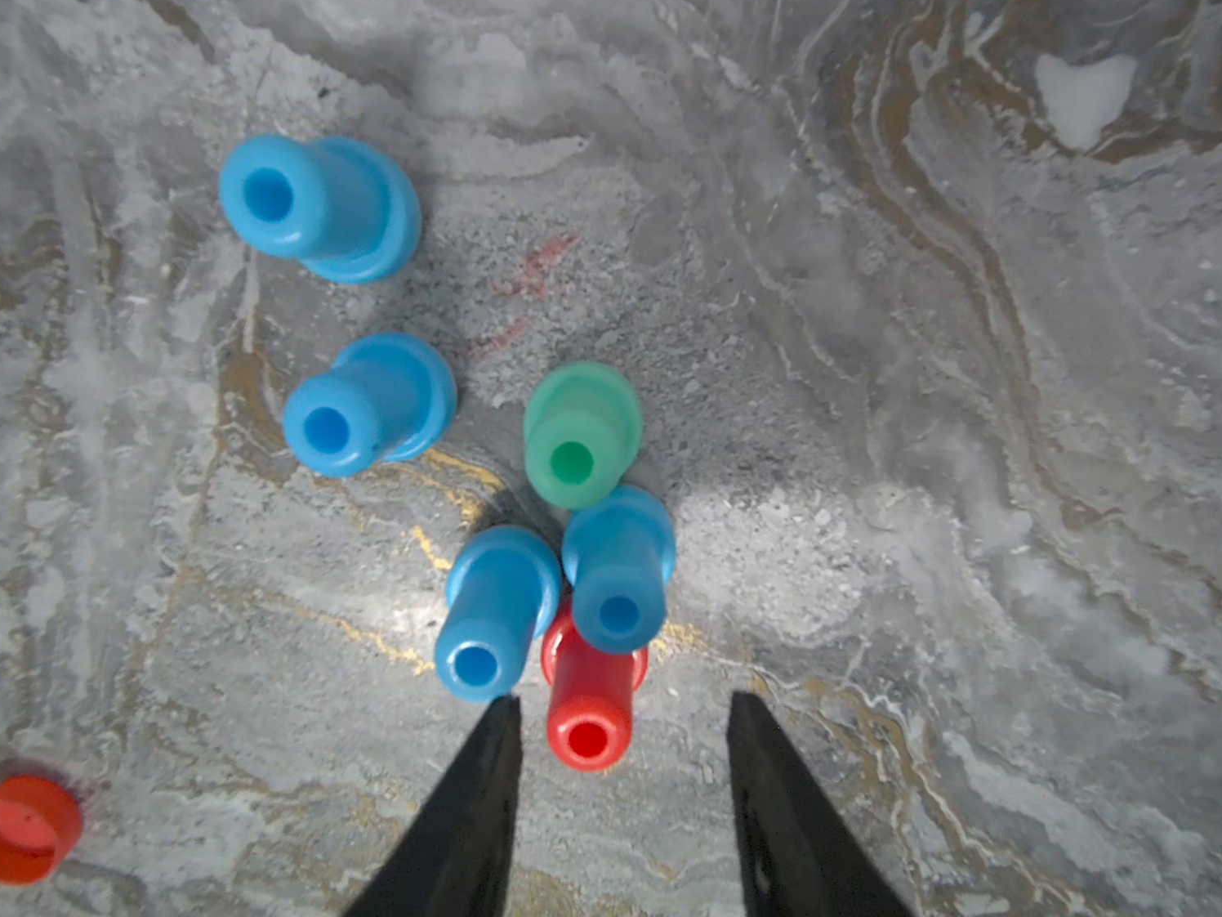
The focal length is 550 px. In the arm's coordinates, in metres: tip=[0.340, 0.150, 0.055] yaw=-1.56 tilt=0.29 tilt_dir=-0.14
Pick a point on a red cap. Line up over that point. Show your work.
Red cap: at (592, 680)
Spot straight below the gripper: (630, 649)
Offset right in the image: about -0.008 m
Offset up in the image: about -0.003 m
Image right, in the arm's axes = (cos(yaw), sin(yaw)) = (cos(-1.56), sin(-1.56)) = (0.011, -1.000)
Image up, in the arm's axes = (-sin(yaw), cos(yaw)) = (1.000, 0.011)
Move = offset right * image right + offset up * image up = -0.008 * (0.011, -1.000) + (-0.003) * (1.000, 0.011) = (-0.003, 0.008) m
Goal = tip + move = (0.340, 0.150) + (-0.003, 0.008) = (0.337, 0.158) m
Length of the move = sqrt((-0.003)^2 + 0.008^2) = 0.009 m
Lined up before moving (within 0.02 m)? 0.009 < 0.02, so yes
